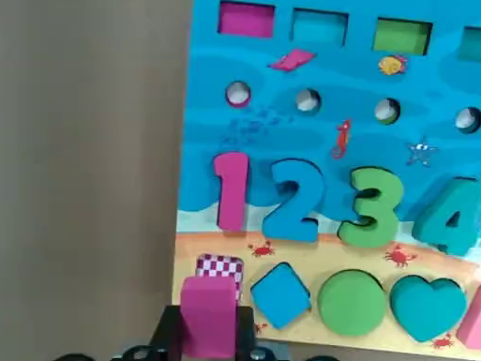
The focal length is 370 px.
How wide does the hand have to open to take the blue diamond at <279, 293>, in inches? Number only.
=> 1.0
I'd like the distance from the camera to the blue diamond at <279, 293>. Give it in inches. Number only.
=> 7.0
